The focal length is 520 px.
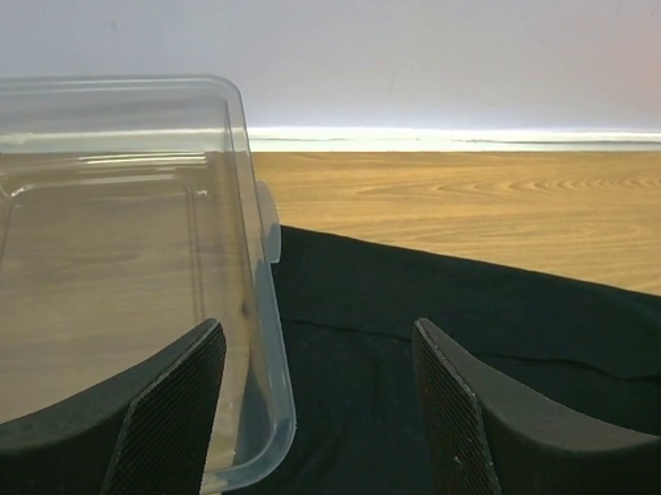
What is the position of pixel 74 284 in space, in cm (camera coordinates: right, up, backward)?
(-23.8, -3.5, -48.0)

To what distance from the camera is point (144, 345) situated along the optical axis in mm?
452

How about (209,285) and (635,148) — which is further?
(635,148)

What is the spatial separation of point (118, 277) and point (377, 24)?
0.379m

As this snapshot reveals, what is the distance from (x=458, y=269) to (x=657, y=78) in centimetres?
39.8

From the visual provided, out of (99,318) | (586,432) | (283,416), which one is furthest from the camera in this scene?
(99,318)

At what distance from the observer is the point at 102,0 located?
0.514 m

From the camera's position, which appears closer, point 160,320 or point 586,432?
point 586,432

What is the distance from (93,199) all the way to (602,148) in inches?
25.53

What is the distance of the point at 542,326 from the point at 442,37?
1.102 ft

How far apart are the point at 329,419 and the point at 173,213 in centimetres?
27.3

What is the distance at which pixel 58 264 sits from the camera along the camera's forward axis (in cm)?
49.1

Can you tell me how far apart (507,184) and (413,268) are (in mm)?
194

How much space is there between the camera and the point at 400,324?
1.601 ft

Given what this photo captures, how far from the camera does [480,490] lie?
0.250 feet

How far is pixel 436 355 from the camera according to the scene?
112 millimetres

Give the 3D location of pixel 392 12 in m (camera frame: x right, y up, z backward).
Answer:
(0.066, 0.251, -0.558)

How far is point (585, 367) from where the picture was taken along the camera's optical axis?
48.4cm

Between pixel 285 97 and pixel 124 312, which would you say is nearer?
pixel 124 312

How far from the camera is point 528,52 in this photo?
61.3 centimetres

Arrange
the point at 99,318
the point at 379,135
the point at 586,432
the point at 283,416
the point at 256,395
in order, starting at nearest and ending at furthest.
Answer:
the point at 586,432, the point at 283,416, the point at 256,395, the point at 99,318, the point at 379,135

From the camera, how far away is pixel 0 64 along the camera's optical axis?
55.1 cm

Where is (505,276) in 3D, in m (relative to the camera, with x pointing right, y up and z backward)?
(0.185, -0.031, -0.540)
